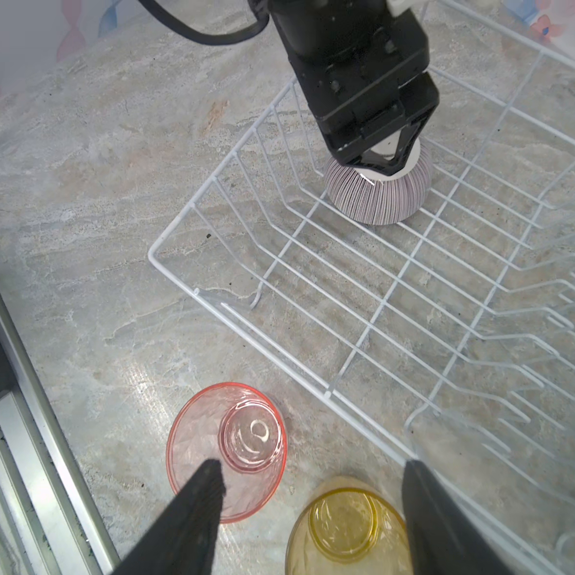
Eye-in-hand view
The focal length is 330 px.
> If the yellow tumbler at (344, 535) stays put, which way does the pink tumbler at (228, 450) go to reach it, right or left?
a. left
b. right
b. right
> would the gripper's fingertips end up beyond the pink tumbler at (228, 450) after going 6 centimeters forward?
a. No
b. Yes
a. No
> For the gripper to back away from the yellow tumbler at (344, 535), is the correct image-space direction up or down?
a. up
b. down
a. up
